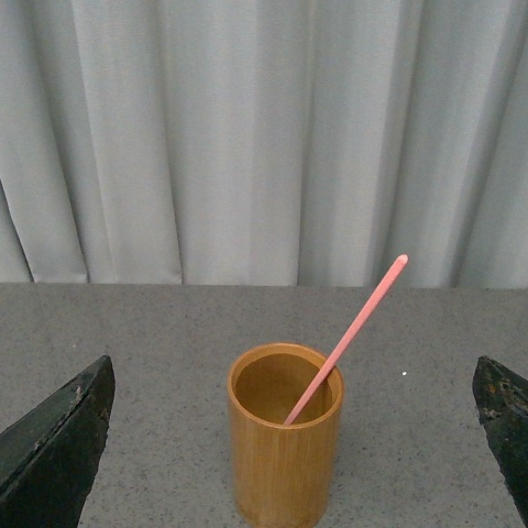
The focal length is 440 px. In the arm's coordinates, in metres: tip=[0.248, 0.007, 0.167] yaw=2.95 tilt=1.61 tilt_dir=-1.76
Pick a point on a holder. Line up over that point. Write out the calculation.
Holder: pixel (284, 441)
Where the gripper would land: below the picture
Gap right in the picture ~ 0.009 m
Gap up in the picture ~ 0.122 m
Picture right, in the arm's axes = (cos(yaw), sin(yaw)) = (cos(2.95), sin(2.95)) = (-0.982, 0.190)
Picture up, in the arm's axes = (-sin(yaw), cos(yaw)) = (-0.190, -0.982)
Move = gap right * picture right + gap up * picture up = 0.009 * (-0.982, 0.190) + 0.122 * (-0.190, -0.982) = (-0.032, -0.118) m
Target = tip + move = (0.248, 0.007) + (-0.032, -0.118) = (0.216, -0.111) m
Length of the move = sqrt((-0.032)**2 + (-0.118)**2) = 0.122 m
Already lined up (within 0.02 m)? 0.122 >= 0.02, so no
